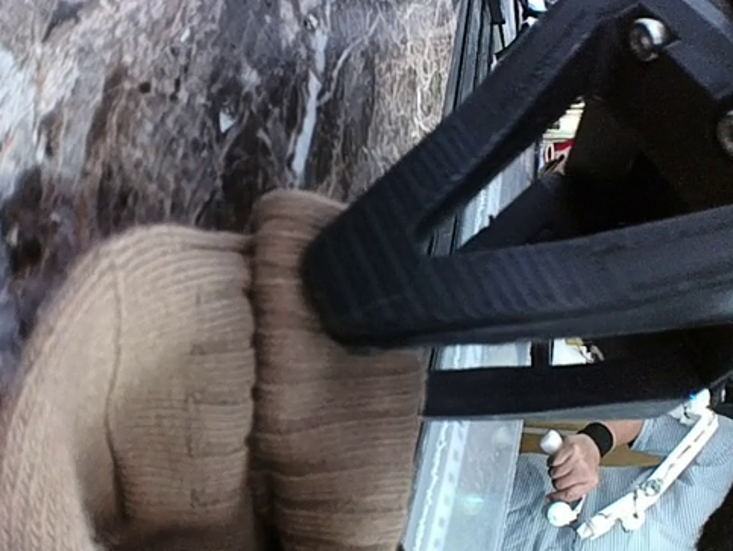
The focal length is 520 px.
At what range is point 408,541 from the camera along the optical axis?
6.95 inches

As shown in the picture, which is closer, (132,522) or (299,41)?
(132,522)

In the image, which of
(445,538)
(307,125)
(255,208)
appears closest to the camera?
(255,208)

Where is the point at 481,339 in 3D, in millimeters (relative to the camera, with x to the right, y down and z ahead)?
(15, 8, 66)

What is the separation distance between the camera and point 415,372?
0.079 m

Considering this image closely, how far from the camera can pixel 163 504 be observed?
6.2 centimetres

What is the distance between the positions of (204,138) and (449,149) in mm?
37

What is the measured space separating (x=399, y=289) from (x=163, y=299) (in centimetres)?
3.1

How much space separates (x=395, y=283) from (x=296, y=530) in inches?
1.54

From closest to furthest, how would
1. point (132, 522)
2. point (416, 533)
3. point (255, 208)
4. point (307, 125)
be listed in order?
point (132, 522) → point (255, 208) → point (307, 125) → point (416, 533)

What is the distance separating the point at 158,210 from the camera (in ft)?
0.219

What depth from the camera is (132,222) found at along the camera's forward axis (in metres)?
0.062

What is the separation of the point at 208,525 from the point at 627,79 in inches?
3.71

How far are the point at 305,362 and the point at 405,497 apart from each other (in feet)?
0.086

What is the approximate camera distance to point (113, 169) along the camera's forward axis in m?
0.059

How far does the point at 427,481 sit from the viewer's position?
19.2 cm

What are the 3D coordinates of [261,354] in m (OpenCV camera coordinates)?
(-0.015, 0.011, 0.074)

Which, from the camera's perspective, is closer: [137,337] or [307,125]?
[137,337]

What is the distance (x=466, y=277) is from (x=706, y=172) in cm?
4.4

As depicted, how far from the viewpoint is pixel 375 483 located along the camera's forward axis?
73 millimetres

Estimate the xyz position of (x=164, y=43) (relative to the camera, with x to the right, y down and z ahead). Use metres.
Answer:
(-0.028, -0.033, 0.065)

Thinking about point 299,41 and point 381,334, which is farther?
point 299,41

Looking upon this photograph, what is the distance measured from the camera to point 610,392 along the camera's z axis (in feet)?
0.288
